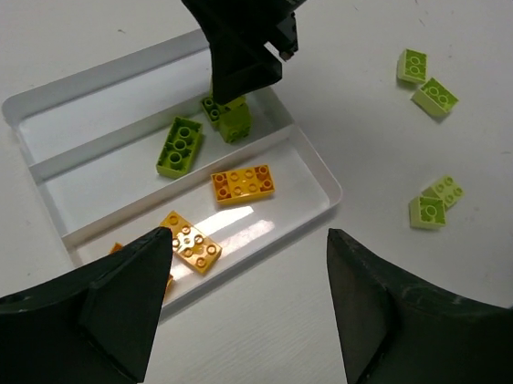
Which way to the long lime green brick at column 433, row 97 from the tool tip, left or right?
=> right
How far must the fingertips go to be at the tray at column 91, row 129 in inches? Leave out the unit.
=> 12.6
